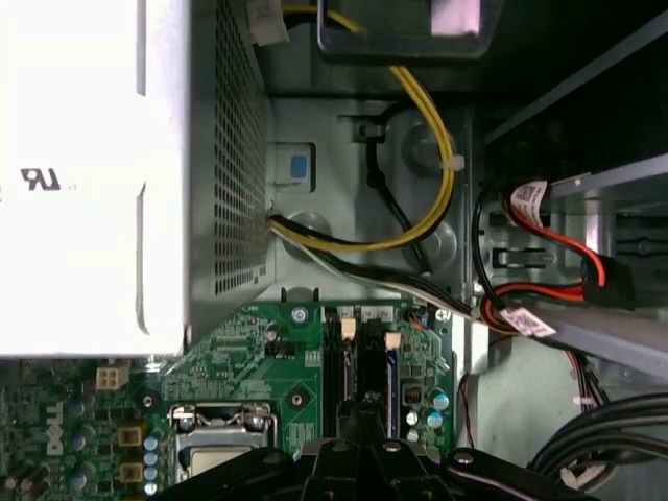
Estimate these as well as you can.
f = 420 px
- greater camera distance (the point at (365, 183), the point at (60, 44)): point at (365, 183)
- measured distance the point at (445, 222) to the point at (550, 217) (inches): 2
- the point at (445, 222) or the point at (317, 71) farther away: point at (445, 222)
